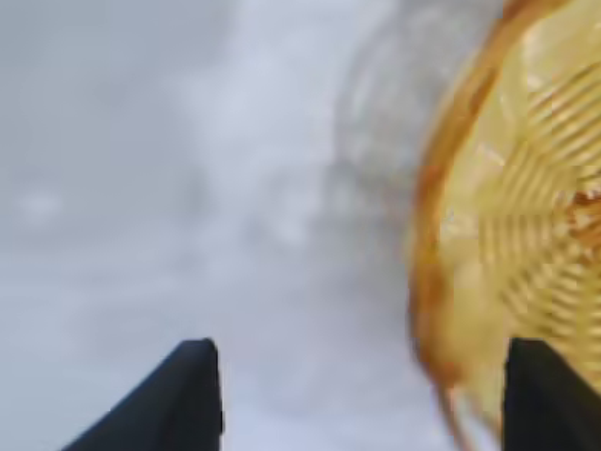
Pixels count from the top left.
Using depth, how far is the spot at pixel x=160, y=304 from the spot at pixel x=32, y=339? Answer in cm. 2.4 centimetres.
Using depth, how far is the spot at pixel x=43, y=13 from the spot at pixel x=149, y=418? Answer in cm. 7.9 centimetres.
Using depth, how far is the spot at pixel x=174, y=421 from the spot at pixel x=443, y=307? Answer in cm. 8.5 centimetres.
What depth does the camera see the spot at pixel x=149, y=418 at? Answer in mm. 97 millimetres.
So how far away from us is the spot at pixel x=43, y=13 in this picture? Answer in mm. 141 millimetres.
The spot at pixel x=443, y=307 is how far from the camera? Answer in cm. 16.9 centimetres.
